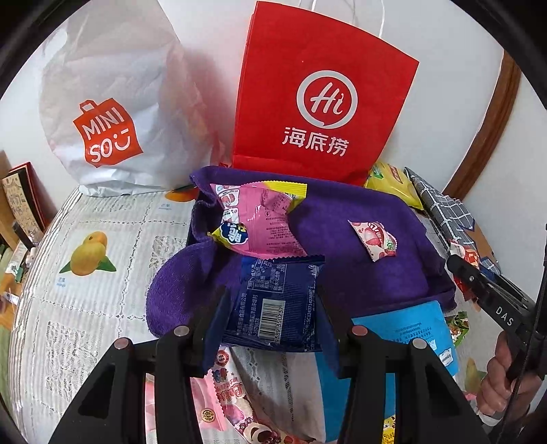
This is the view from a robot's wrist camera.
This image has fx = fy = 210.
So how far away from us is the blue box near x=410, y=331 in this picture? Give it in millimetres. 127 millimetres.
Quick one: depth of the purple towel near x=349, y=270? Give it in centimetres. 23.1 centimetres.
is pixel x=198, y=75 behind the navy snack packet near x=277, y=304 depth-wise Yes.
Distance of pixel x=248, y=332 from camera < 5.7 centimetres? No.
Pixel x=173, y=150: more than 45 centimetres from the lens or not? No.
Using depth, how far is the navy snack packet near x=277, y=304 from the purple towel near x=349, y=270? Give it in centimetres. 15.2 centimetres.
